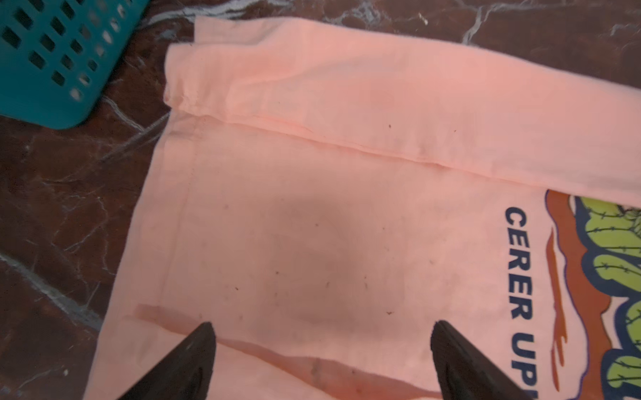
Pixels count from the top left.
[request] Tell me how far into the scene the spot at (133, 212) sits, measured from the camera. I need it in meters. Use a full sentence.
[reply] The distance from the camera to the spot at (133, 212) is 0.156 meters.
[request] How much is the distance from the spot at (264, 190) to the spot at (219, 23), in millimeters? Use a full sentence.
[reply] The actual distance between the spot at (264, 190) and the spot at (219, 23) is close to 126 millimeters.
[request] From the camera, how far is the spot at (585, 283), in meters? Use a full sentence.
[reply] The spot at (585, 283) appears at a camera distance of 0.149 meters.
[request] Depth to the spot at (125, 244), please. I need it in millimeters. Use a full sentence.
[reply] Measured from the camera, the spot at (125, 244) is 151 millimeters away.
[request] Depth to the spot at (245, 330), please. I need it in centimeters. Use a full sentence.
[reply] Measured from the camera, the spot at (245, 330) is 13.9 centimeters away.
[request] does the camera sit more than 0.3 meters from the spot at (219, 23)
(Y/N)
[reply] N.
